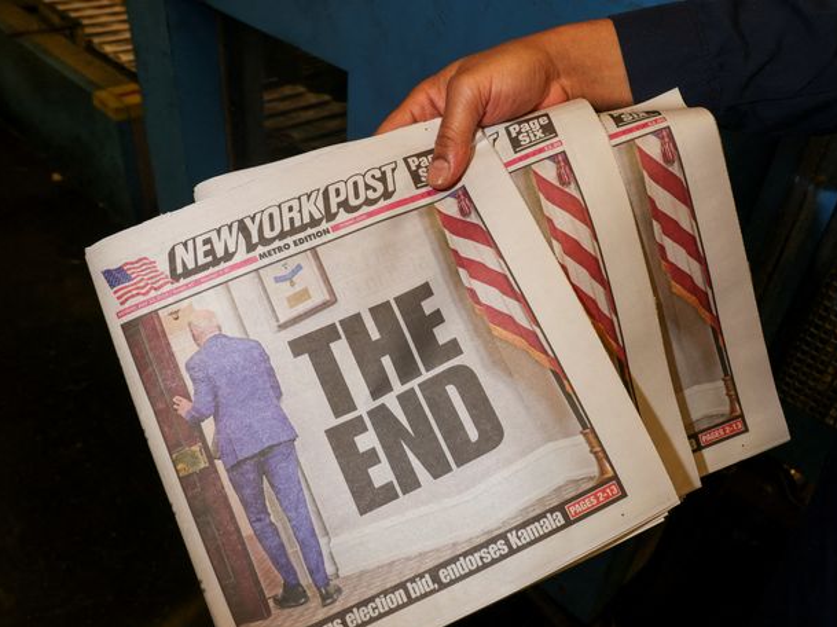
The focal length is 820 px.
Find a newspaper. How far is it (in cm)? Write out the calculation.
Location: (367, 404)
Opposite edges: (190, 206), (528, 582)
Size in pixels = √((528 - 190)² + (582 - 206)²) = 506 px
True size ≈ 31.0 cm
Depth = focal length · true size / size in pixels = 820 · 31.0 / 506 = 50.2 cm
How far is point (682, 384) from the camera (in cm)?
57.0
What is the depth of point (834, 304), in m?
0.627
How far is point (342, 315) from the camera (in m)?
0.515
